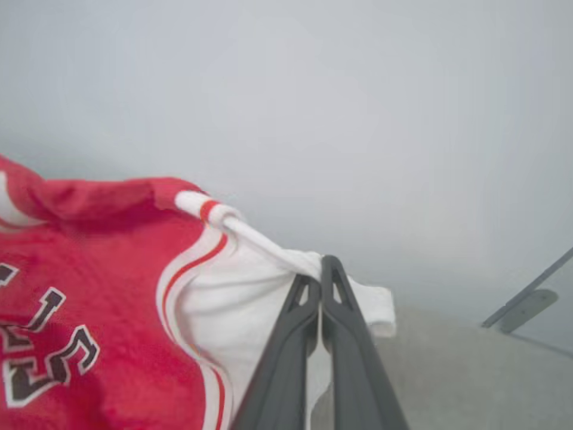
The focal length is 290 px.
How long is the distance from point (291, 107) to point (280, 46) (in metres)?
0.06

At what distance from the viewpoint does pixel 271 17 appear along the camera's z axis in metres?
0.27

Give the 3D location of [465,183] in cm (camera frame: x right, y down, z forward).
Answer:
(20.3, -3.6, 31.9)

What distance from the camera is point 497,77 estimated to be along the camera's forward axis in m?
0.24

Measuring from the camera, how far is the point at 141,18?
30.5 centimetres

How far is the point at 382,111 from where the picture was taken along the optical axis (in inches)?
11.55

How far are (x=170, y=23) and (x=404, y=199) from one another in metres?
0.32

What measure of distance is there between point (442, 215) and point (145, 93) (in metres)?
0.39

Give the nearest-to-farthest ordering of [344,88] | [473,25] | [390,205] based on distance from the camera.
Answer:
1. [473,25]
2. [344,88]
3. [390,205]

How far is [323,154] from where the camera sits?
1.155ft

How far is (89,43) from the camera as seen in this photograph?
1.131ft

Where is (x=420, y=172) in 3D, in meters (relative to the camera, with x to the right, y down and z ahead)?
(0.154, -0.048, 0.329)

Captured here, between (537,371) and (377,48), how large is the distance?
0.33 metres

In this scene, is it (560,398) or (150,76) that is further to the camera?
(150,76)

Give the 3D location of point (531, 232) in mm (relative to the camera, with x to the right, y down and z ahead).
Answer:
(300, 21, 335)

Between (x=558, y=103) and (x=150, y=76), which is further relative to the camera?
(x=150, y=76)

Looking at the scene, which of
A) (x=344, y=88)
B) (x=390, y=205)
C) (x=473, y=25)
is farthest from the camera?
(x=390, y=205)

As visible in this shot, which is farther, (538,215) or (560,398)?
(538,215)

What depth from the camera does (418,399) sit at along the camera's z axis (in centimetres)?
22.2

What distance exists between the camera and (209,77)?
0.33m

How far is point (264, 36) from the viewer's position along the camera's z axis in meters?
0.28

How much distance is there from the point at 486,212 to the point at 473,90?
6.18 inches

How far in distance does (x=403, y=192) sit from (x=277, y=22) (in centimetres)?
22.9
